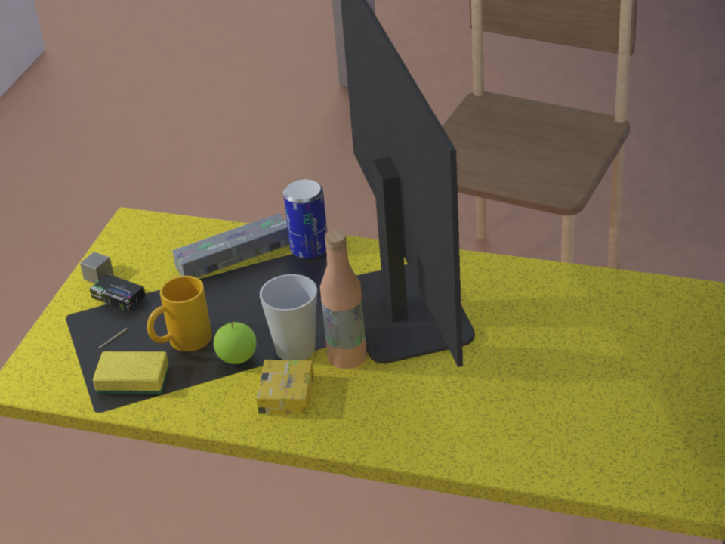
Operator: From where this photo was taken, how far away is the bottle at 342,306? Tell me briefly.
Robot: Somewhere near 2.06 metres.
Operator: camera to the can at 306,218 distance pls
Tell me briefly.
Robot: 2.30 metres or so.
Operator: how far away is the box at 285,387 from the camera in this shot
Tell me briefly.
Robot: The box at 285,387 sits about 2.07 metres away.
Operator: From this vantage point, how far off is point 134,14? Tell me briefly.
Robot: The depth is 5.11 metres.
Operator: How far away from the viewer does point 687,173 sit? Tell me briefly.
Robot: It's 4.08 metres away.
Operator: Please tell me the depth of point 161,239 as seen from the camera. Tell me briefly.
Robot: 2.43 metres.
Operator: Pick the farther one: point 262,264 or point 356,520. Tell me briefly.
Robot: Point 356,520, by depth.
